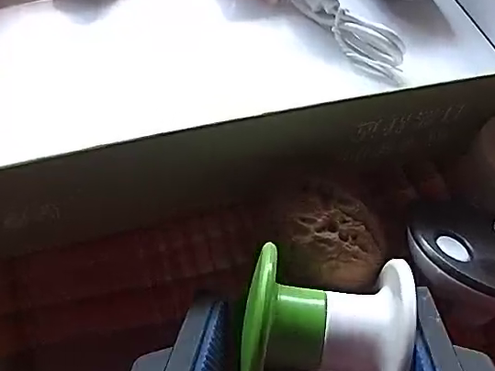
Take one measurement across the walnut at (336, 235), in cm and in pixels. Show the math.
Actual size ≈ 2.5 cm
Opposite edges: (274, 243), (384, 229)
Size in pixels = sqrt((384 - 274)^2 + (243 - 229)^2) = 111 px
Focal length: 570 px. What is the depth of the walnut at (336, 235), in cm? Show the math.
Distance from the camera = focal length * actual size / size in pixels = 570 * 2.5 / 111 = 12.8 cm
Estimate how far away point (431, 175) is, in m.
0.164
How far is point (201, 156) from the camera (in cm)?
12.2
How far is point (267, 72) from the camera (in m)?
0.180
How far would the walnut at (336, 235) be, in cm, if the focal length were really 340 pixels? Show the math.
Distance from the camera = focal length * actual size / size in pixels = 340 * 2.5 / 111 = 7.7 cm
